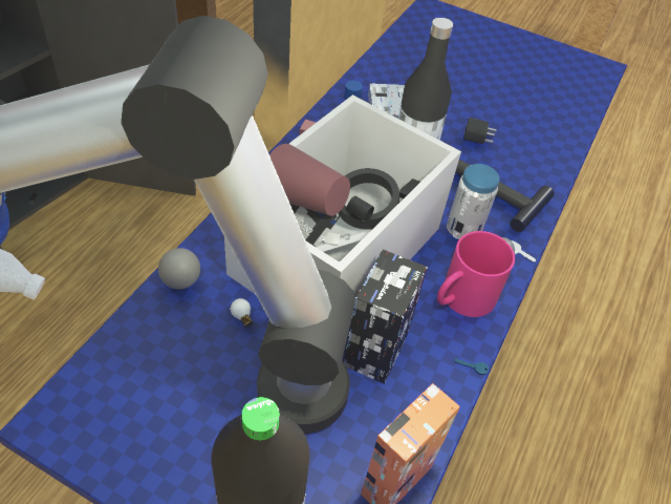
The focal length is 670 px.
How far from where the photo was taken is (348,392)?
0.873 meters

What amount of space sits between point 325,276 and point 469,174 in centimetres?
36.2

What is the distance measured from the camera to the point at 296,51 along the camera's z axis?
2117 millimetres

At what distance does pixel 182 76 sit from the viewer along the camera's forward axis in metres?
0.504

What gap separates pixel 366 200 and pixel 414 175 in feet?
0.373

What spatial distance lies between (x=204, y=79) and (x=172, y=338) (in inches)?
20.31

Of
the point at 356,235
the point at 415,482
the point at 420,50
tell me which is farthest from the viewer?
the point at 420,50

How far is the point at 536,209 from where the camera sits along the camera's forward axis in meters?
1.135

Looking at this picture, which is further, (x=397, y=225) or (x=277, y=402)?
(x=397, y=225)

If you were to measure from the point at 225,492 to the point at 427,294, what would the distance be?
0.527m

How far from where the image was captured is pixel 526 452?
1.724m

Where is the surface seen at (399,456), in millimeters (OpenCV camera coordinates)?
(66, 208, 681)

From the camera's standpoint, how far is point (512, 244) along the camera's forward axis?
1.061m

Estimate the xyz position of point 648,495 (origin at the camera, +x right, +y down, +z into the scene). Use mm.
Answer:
(785, 609, 1675)

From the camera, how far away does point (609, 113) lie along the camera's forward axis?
2.704 metres

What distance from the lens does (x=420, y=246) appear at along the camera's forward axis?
108.3 centimetres

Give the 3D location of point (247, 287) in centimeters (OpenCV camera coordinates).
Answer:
(-13.1, 5.3, 100.3)

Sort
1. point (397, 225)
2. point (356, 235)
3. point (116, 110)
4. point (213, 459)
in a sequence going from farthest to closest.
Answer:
point (356, 235), point (397, 225), point (213, 459), point (116, 110)

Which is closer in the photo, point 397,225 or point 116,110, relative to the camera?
point 116,110

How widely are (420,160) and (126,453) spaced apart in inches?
23.29

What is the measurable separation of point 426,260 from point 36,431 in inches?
23.95

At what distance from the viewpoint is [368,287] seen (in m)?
0.824
